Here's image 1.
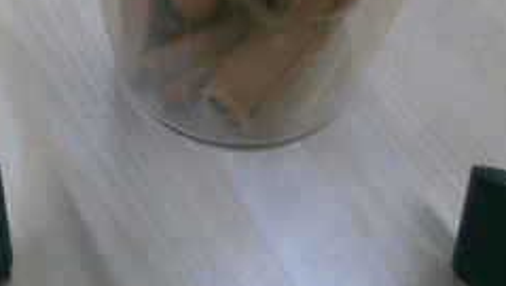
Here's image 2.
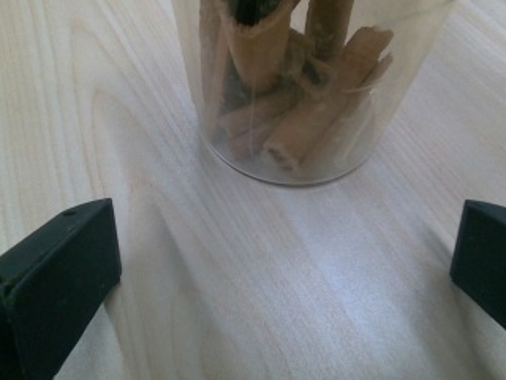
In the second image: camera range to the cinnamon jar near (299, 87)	8 centimetres
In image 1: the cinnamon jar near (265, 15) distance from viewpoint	8 centimetres
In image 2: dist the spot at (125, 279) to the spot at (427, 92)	12 centimetres
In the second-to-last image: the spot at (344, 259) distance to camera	10 centimetres
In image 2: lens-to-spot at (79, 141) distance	12 centimetres
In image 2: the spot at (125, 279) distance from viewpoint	10 centimetres
